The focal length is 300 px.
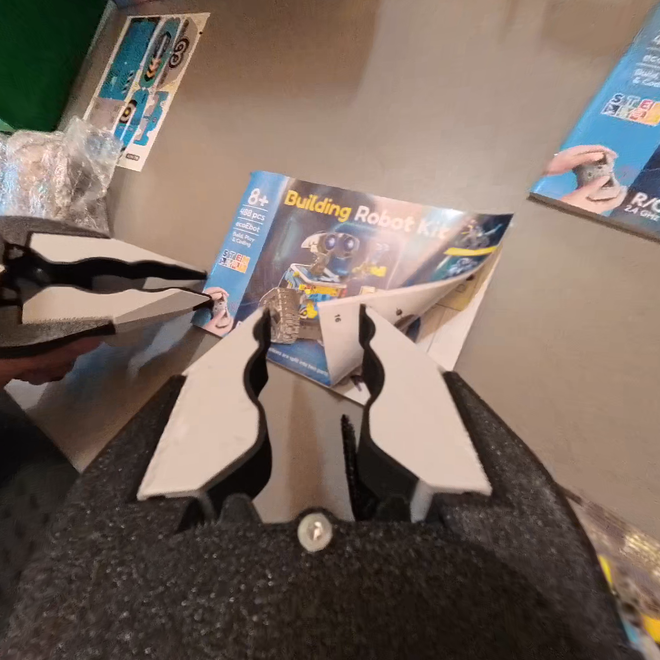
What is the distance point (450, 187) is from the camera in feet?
0.628

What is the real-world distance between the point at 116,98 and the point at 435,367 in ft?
1.431

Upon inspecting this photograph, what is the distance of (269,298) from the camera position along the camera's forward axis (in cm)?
21.7

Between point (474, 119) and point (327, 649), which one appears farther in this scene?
point (474, 119)

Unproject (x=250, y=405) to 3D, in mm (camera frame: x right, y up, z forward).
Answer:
(-22, -20, 80)

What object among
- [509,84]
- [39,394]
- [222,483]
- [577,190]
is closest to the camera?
[222,483]

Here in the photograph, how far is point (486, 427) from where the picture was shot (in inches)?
2.98

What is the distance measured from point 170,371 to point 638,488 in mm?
284

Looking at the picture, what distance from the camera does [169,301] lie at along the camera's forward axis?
7.82 inches

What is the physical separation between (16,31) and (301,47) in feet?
0.999

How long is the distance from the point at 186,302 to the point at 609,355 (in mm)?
244

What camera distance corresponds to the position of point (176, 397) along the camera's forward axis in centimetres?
8.2

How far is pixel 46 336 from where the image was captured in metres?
0.156

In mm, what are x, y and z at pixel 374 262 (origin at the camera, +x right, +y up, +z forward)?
(28, 43, 197)

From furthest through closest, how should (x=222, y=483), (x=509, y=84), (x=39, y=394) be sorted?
(x=39, y=394) > (x=509, y=84) > (x=222, y=483)

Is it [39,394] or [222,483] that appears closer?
[222,483]

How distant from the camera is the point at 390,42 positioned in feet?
0.741

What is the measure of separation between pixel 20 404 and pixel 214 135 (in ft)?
1.055

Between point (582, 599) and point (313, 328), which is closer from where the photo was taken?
point (582, 599)

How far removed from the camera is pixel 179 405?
0.259 feet

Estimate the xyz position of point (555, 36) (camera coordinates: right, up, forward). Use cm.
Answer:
(13.2, 17.2, 18.9)

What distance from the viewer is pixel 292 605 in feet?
0.137

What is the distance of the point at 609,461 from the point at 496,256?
0.371 ft
